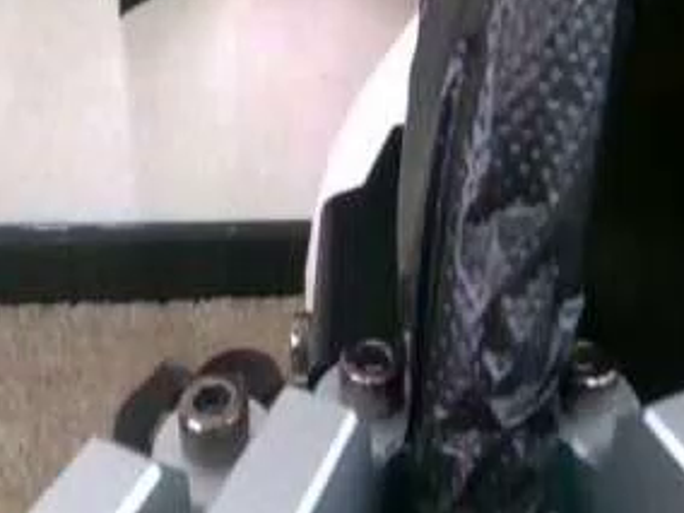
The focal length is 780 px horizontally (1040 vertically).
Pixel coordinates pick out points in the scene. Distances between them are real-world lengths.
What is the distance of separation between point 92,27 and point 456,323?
0.370 meters

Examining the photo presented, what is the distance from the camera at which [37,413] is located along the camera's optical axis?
470mm

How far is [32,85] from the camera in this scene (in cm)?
42.1

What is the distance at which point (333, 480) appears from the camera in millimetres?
80

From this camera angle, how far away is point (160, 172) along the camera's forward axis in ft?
1.554

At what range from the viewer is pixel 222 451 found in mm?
92

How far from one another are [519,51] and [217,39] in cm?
36.8

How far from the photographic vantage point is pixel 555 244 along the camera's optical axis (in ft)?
0.268

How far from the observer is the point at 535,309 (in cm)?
8.2

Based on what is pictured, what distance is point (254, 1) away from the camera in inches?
16.51

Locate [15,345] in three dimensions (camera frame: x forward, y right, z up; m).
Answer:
(0.489, -0.202, -0.041)

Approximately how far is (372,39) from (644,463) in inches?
15.19

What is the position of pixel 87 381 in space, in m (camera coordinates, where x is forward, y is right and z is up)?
(0.487, -0.156, -0.057)

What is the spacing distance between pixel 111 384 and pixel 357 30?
22.3cm

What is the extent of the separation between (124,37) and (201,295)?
157 millimetres

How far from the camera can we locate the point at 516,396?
3.31 inches

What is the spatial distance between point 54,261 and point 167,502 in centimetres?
43.7

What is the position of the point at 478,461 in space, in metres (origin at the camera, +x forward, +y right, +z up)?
(0.086, 0.015, -0.017)
